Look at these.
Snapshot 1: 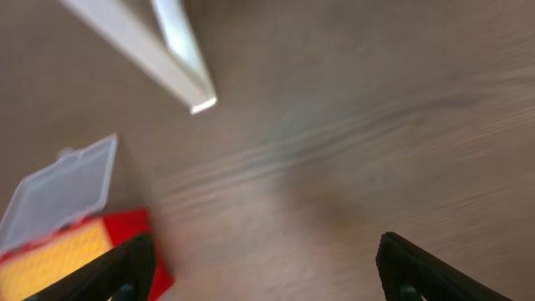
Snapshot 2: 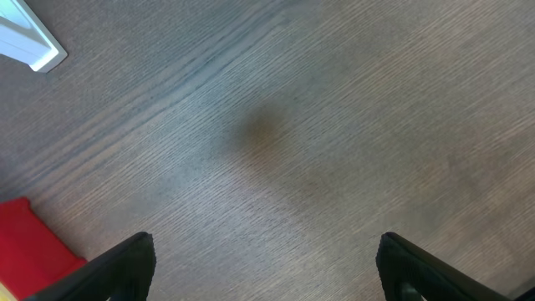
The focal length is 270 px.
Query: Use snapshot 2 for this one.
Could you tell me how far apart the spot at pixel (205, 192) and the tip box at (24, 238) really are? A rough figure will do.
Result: Approximately 143 mm.
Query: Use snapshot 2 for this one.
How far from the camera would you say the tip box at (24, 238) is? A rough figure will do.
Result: Estimated at 213 mm.
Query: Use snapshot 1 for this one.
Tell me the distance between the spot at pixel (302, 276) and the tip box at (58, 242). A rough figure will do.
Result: Roughly 210 mm in a straight line.
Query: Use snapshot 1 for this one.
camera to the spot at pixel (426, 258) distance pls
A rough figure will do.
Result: Roughly 75 mm.
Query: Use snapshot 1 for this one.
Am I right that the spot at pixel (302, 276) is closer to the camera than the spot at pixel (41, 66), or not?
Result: yes
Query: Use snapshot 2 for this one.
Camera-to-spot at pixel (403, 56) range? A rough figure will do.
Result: About 221 mm.
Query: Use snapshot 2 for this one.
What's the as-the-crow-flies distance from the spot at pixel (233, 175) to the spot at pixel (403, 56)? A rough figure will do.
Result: Looks like 170 mm.
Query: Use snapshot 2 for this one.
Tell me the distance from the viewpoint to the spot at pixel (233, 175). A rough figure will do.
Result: That's 233 mm.
